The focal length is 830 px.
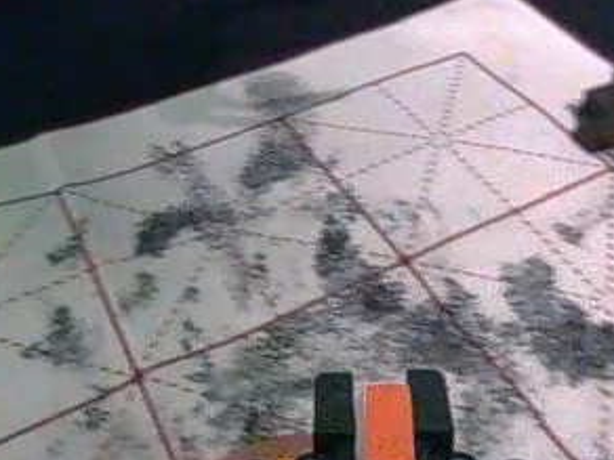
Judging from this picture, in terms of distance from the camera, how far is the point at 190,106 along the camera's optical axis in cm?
36.8

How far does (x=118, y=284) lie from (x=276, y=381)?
7.0 centimetres

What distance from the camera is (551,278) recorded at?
0.933 ft

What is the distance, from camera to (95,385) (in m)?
0.266

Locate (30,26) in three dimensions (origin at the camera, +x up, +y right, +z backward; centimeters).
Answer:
(10.5, -14.2, -42.2)

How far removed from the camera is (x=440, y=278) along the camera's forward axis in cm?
28.8

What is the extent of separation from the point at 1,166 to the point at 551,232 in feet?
0.722

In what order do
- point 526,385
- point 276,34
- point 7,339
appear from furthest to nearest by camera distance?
point 276,34 > point 7,339 > point 526,385

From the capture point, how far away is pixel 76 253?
1.006ft

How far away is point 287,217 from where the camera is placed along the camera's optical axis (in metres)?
0.315

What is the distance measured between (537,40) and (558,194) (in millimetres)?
108

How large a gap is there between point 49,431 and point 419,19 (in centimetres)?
26.2

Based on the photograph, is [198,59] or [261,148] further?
[198,59]

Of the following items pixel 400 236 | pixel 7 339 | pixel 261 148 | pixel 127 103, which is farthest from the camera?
pixel 127 103

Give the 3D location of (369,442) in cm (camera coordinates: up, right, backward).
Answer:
(-3.8, 1.1, -15.5)

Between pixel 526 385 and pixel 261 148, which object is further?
pixel 261 148

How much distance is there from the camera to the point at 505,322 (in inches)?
10.74

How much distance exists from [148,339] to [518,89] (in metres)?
0.194

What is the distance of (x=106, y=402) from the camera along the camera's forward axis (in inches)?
10.31

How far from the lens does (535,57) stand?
377 mm

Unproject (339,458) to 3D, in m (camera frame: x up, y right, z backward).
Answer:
(-0.041, 0.006, -0.155)

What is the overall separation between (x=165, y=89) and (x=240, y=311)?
13.8 centimetres

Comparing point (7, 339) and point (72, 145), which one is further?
point (72, 145)
